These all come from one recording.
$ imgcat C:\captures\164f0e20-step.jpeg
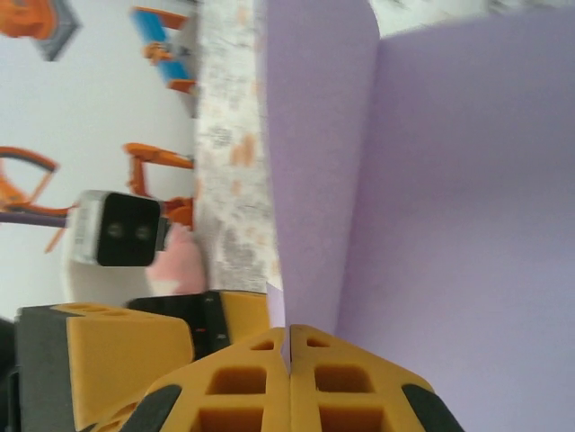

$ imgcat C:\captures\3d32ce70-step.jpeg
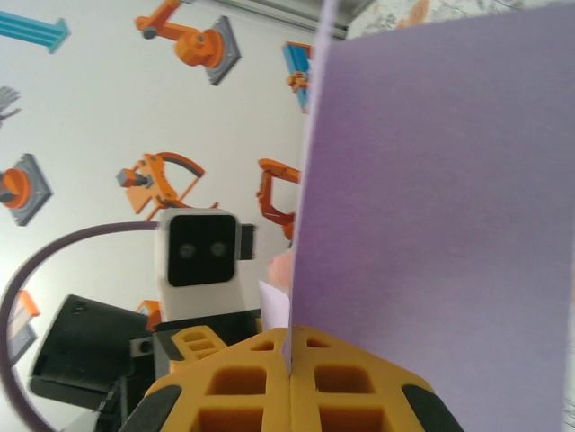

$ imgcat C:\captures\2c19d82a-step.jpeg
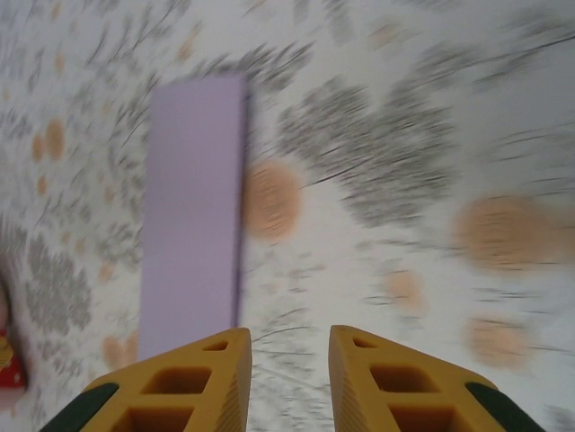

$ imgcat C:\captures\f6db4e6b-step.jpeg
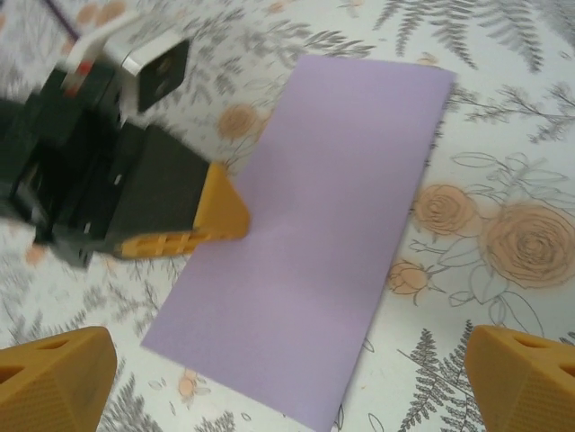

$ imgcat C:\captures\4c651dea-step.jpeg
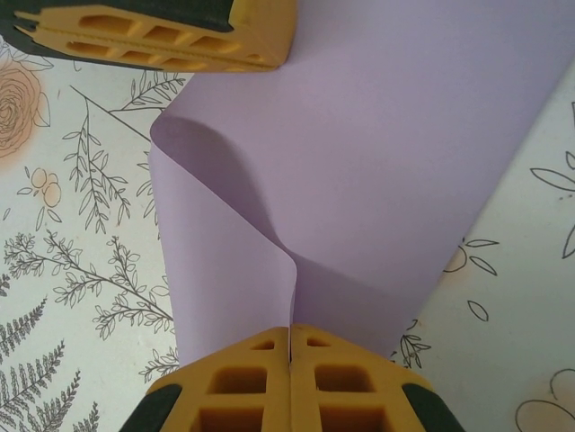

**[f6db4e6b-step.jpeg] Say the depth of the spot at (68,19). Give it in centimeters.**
38.4

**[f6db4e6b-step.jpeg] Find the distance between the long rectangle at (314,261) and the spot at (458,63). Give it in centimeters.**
13.9

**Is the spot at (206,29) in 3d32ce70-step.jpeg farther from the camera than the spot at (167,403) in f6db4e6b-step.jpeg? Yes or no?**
Yes

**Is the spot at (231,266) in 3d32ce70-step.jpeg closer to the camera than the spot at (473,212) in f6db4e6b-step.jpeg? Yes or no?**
No

